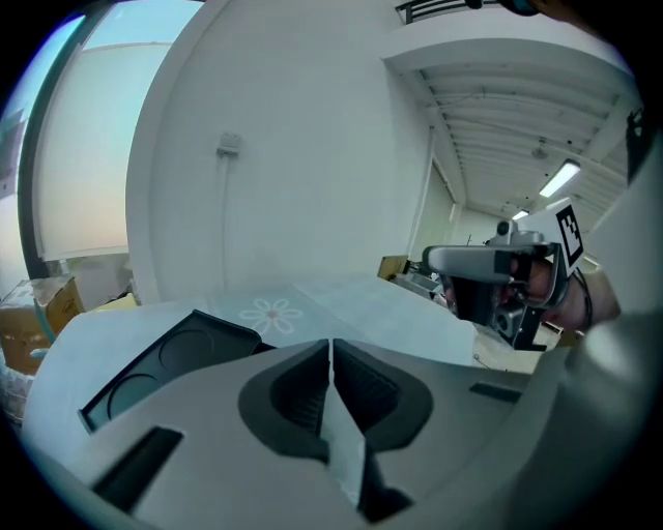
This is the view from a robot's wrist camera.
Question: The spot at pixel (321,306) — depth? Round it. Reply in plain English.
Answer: 46 centimetres or so.

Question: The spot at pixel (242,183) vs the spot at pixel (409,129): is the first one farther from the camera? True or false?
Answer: false

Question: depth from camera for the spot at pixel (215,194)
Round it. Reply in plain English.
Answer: Looks like 49 centimetres.

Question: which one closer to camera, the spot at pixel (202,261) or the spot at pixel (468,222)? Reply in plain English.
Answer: The closer one is the spot at pixel (202,261).

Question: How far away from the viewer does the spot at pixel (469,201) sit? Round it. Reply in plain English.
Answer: Somewhere near 369 centimetres.

